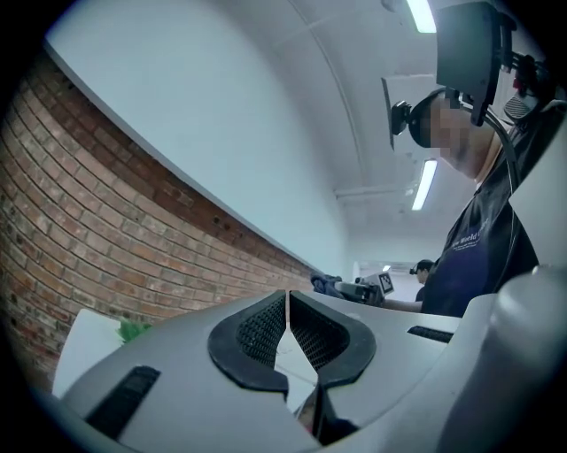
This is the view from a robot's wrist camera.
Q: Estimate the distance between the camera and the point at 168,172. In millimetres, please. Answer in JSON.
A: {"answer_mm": 491}
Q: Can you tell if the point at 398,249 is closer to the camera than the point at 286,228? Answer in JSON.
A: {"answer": false}
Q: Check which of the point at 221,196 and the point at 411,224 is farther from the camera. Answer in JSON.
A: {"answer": "point at 411,224"}
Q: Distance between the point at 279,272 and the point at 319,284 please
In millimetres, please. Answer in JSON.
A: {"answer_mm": 962}
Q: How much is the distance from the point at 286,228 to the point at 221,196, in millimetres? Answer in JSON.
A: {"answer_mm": 581}
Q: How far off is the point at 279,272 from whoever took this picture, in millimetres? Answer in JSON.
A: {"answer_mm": 1210}
